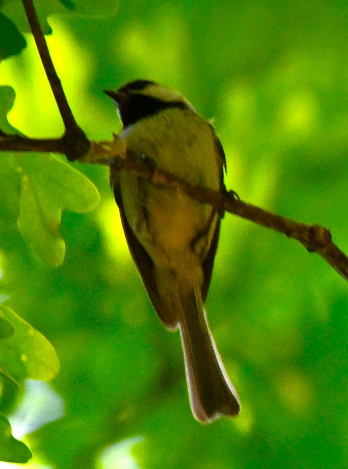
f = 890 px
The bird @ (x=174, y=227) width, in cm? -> 3.7
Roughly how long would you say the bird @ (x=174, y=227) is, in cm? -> 13.4
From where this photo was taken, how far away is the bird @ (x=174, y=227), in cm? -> 34.5
